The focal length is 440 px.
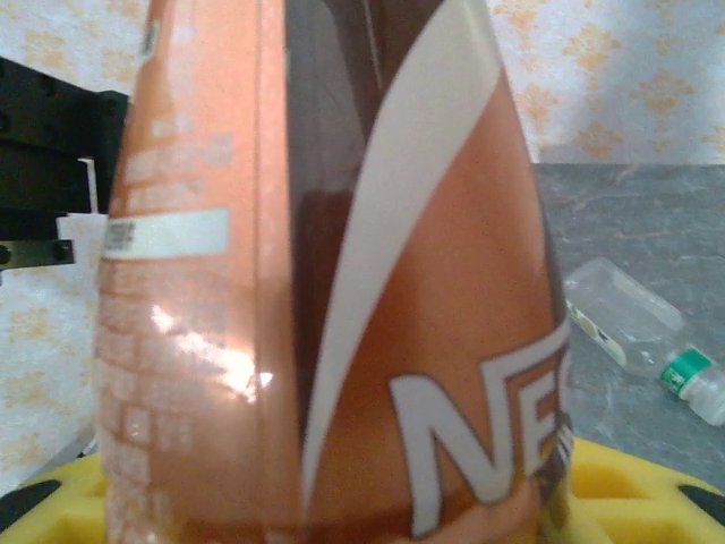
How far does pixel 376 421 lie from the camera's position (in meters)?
0.049

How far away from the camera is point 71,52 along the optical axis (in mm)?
609

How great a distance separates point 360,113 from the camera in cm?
5.2

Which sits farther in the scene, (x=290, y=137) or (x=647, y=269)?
(x=647, y=269)

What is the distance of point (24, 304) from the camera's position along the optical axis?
61.5cm

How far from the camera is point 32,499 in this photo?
2.32 inches

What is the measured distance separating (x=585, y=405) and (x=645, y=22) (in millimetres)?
392

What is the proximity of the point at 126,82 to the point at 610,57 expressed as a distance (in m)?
0.665

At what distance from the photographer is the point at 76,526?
0.057m

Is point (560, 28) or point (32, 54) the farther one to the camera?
point (32, 54)

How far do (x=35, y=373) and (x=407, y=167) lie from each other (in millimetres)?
780

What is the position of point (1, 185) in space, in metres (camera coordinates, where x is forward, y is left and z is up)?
(0.126, 0.105, 0.024)

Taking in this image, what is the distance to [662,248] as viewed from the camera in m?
0.473

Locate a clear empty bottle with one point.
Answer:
(640,334)

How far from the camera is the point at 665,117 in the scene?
20.04 inches

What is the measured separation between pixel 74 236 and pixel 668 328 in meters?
0.751

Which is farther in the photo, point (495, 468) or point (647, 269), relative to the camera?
point (647, 269)

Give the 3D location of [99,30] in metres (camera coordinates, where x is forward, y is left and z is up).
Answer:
(0.629, 0.385, 0.342)
